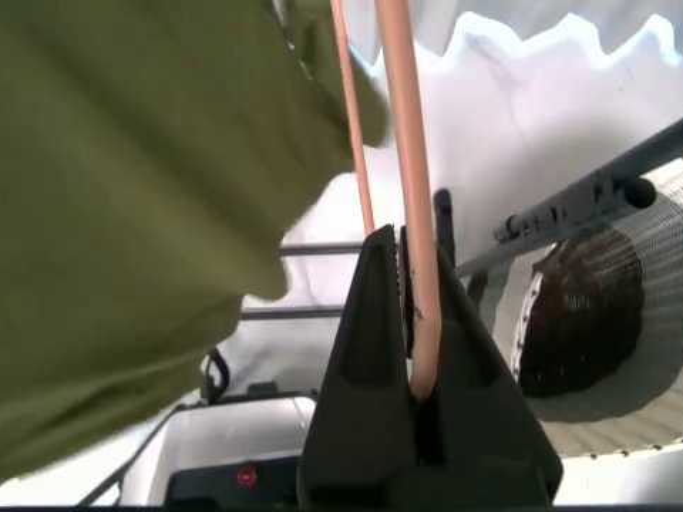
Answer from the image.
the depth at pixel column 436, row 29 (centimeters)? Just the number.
108.6
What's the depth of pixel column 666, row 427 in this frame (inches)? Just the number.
24.1
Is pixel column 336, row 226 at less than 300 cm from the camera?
Yes
